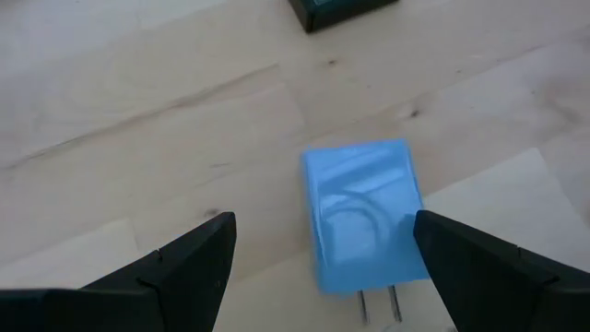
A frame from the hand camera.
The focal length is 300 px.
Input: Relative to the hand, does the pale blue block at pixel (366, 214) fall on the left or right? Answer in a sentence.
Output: Compared with the jaws, the pale blue block at pixel (366, 214) is off to the right.
